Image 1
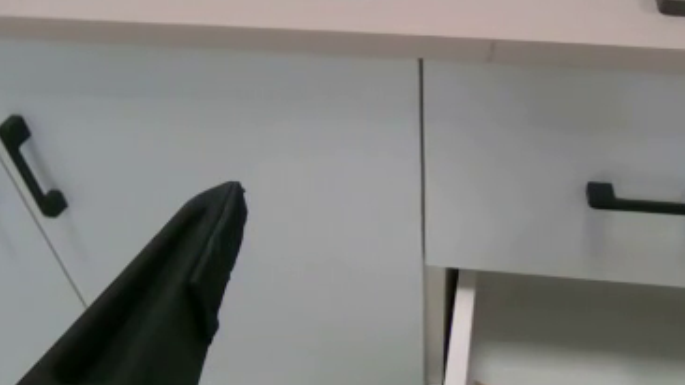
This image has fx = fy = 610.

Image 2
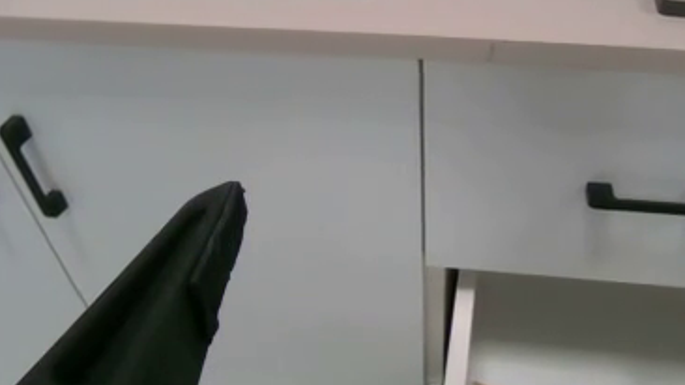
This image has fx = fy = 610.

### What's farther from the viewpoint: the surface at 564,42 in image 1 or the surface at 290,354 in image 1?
The surface at 290,354 in image 1 is the farther one.

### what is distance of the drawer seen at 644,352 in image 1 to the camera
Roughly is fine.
Maybe 634 millimeters.

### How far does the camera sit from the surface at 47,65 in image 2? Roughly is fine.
It's roughly 511 millimeters from the lens.

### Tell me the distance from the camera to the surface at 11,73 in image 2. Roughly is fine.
I'd estimate 524 millimeters.

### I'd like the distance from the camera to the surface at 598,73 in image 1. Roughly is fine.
Depth: 399 millimeters.

